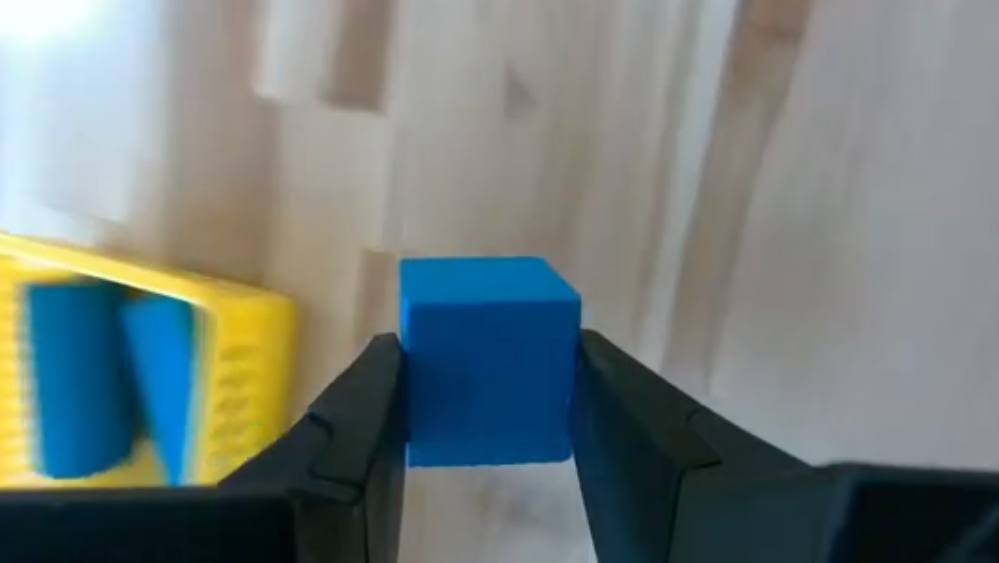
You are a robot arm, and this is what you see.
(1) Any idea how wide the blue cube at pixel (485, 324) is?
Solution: about 27 mm
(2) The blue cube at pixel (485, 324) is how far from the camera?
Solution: about 95 mm
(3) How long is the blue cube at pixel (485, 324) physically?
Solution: about 38 mm
